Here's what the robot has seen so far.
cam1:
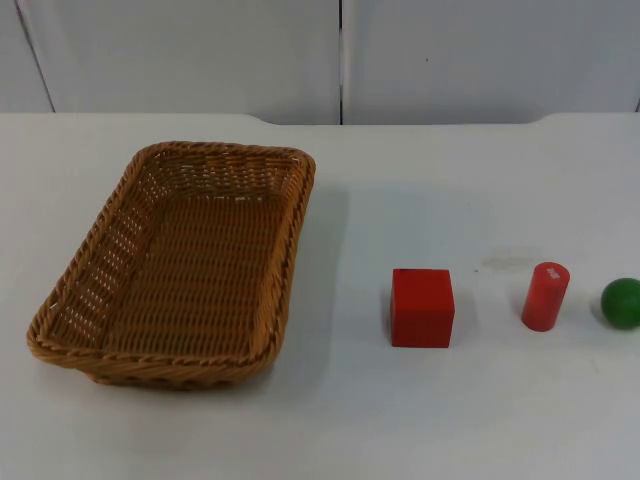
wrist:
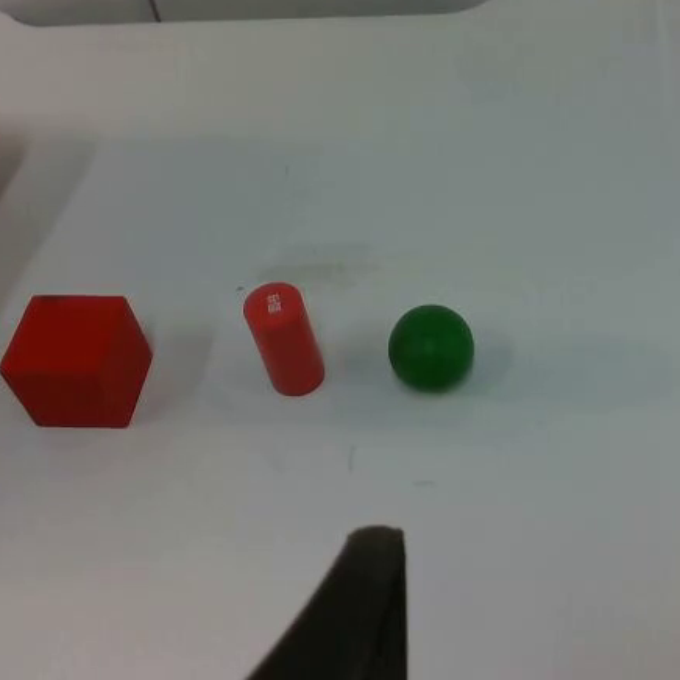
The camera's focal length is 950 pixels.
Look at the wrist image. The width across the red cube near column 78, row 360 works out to 73 millimetres.
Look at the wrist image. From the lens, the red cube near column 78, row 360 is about 456 millimetres away.
